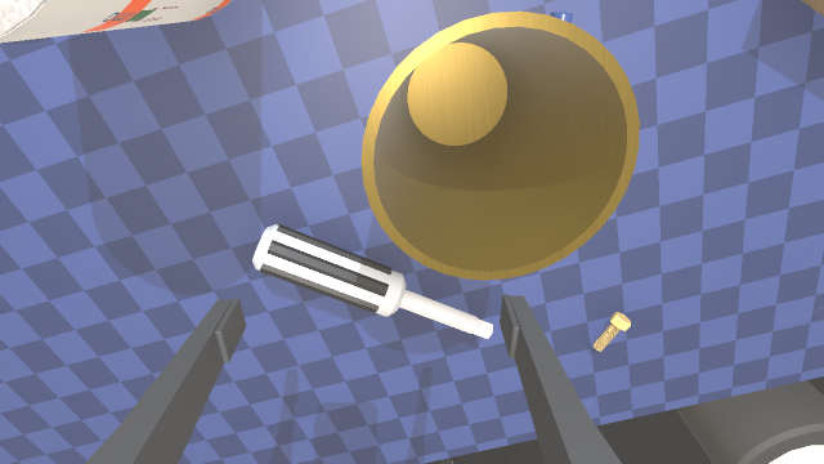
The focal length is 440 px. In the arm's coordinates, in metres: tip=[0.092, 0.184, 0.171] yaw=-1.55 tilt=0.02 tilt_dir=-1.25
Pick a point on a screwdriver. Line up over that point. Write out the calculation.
Screwdriver: at (350, 279)
Going straight down, the gripper lands at: (382, 179)
Gap right in the picture ≈ -0.016 m
Gap up in the picture ≈ -0.041 m
Picture right, in the arm's axes = (cos(yaw), sin(yaw)) = (cos(-1.55), sin(-1.55)) = (0.021, -1.000)
Picture up, in the arm's axes = (-sin(yaw), cos(yaw)) = (1.000, 0.021)
Move = gap right × picture right + gap up × picture up = -0.016 × (0.021, -1.000) + (-0.041) × (1.000, 0.021) = (-0.041, 0.015) m
Goal = tip + move = (0.092, 0.184) + (-0.041, 0.015) = (0.051, 0.199) m
Length of the move = √((-0.041)² + 0.015²) = 0.044 m
Lined up before moving (within 0.02 m)? 0.044 ≥ 0.02, so no
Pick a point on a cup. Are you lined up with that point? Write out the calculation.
Cup: at (500, 146)
Going straight down, the gripper lands at: (382, 179)
Gap right in the picture ≈ 0.049 m
Gap up in the picture ≈ 0.022 m
Picture right, in the arm's axes = (cos(yaw), sin(yaw)) = (cos(-1.55), sin(-1.55)) = (0.021, -1.000)
Picture up, in the arm's axes = (-sin(yaw), cos(yaw)) = (1.000, 0.021)
Move = gap right × picture right + gap up × picture up = 0.049 × (0.021, -1.000) + 0.022 × (1.000, 0.021) = (0.023, -0.049) m
Goal = tip + move = (0.092, 0.184) + (0.023, -0.049) = (0.115, 0.135) m
Length of the move = √(0.023² + (-0.049)²) = 0.054 m
Lined up (within 0.02 m)? 0.054 ≥ 0.02, so no
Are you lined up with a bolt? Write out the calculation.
Bolt: at (612, 330)
Going straight down, the gripper lands at: (382, 179)
Gap right in the picture ≈ 0.127 m
Gap up in the picture ≈ -0.092 m
Picture right, in the arm's axes = (cos(yaw), sin(yaw)) = (cos(-1.55), sin(-1.55)) = (0.021, -1.000)
Picture up, in the arm's axes = (-sin(yaw), cos(yaw)) = (1.000, 0.021)
Move = gap right × picture right + gap up × picture up = 0.127 × (0.021, -1.000) + (-0.092) × (1.000, 0.021) = (-0.089, -0.129) m
Goal = tip + move = (0.092, 0.184) + (-0.089, -0.129) = (0.003, 0.055) m
Length of the move = √((-0.089)² + (-0.129)²) = 0.157 m
Lined up (within 0.02 m)? 0.157 ≥ 0.02, so no
